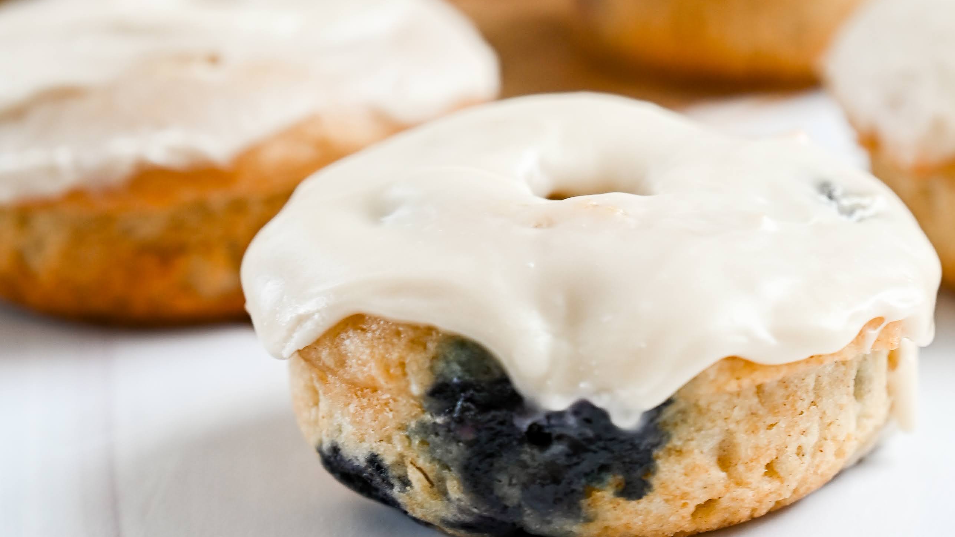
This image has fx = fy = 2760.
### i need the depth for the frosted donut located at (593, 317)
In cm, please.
32.2 centimeters.

